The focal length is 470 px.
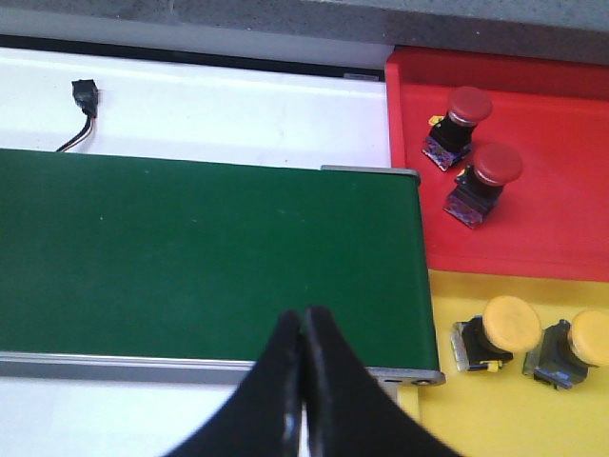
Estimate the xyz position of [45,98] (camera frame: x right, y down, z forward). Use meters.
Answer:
(-0.253, -0.117, 0.467)

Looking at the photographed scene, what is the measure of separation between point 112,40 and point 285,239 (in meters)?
0.319

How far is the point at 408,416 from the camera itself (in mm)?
70

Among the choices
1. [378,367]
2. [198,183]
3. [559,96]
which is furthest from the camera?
[559,96]

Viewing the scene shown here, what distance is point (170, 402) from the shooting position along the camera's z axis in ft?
1.096

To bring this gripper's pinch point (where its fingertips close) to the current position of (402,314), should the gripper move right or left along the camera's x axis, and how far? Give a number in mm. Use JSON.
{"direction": "right", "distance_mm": 63}

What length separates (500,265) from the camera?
1.218 feet

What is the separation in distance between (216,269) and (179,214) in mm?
51

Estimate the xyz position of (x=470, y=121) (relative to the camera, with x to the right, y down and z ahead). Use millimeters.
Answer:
(142, -80, 395)

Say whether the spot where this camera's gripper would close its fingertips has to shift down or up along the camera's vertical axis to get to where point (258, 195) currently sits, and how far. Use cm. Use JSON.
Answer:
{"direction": "up", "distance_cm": 4.8}

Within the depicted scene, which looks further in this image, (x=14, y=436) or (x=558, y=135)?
(x=558, y=135)

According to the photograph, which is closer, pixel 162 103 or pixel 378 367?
pixel 378 367

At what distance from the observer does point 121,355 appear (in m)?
0.284

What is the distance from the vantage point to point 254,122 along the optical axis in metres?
0.471

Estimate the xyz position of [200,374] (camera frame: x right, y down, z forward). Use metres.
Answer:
(-0.065, 0.101, 0.304)

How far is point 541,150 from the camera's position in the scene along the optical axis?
18.52 inches

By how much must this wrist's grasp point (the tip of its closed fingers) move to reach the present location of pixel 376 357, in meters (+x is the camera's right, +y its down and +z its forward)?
(0.044, 0.056, 0.178)

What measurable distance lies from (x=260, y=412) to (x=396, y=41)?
1.467 ft

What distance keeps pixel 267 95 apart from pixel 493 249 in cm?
26.7

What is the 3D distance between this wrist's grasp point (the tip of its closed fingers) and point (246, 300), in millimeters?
195

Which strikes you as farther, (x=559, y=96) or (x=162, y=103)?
(x=559, y=96)

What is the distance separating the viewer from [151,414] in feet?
1.079

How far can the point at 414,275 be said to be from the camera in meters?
0.325

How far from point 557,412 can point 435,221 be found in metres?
0.173

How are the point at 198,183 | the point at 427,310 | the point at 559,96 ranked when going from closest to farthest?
the point at 427,310
the point at 198,183
the point at 559,96

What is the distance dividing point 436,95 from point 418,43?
0.226ft

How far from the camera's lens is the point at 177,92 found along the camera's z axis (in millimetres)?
483
